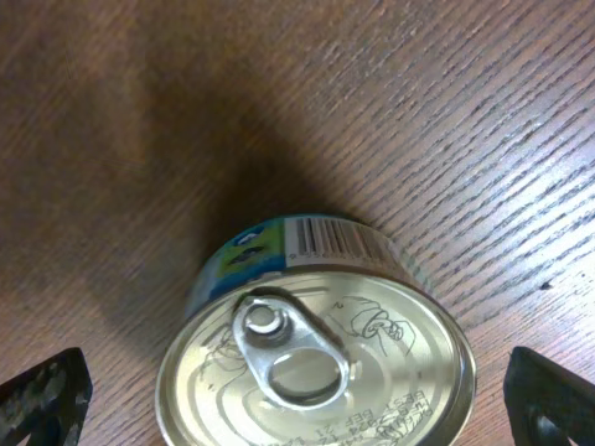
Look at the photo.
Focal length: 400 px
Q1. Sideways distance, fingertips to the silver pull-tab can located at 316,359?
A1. 0.4 cm right, approximately.

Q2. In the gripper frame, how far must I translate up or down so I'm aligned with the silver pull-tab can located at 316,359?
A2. Estimate: 0.4 cm up.

